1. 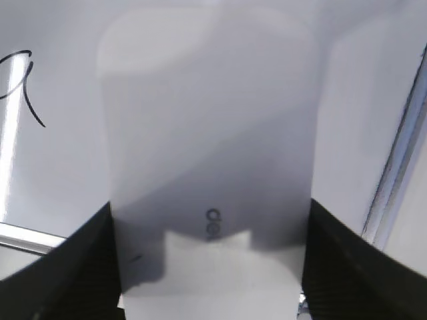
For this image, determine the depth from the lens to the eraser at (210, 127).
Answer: 8.8 centimetres.
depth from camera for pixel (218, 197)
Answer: 9.4 centimetres.
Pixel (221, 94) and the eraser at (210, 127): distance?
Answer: 0.9 centimetres.
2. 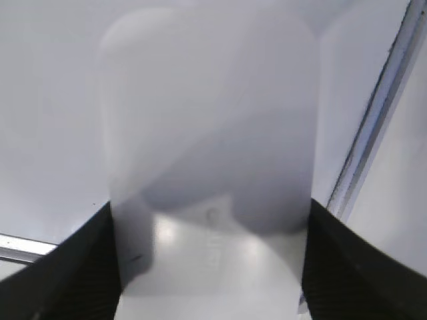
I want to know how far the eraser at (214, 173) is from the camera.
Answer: 9.4 centimetres.
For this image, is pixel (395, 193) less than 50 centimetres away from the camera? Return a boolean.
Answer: True
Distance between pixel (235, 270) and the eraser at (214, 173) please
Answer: 3.4 centimetres.
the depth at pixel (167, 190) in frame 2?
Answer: 9.4 centimetres.
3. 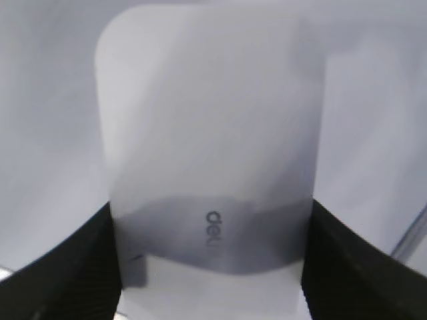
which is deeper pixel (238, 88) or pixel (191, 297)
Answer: Pixel (191, 297).
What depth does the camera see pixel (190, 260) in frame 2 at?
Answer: 10.2 centimetres.
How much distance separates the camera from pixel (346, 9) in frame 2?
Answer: 20.2 centimetres.
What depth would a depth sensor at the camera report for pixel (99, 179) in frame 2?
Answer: 23.4 centimetres.
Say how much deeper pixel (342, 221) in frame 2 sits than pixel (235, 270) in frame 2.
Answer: 16.3 centimetres.
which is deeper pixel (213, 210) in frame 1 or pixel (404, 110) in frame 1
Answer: Pixel (404, 110) in frame 1.
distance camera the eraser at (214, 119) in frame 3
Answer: 8.8 centimetres.
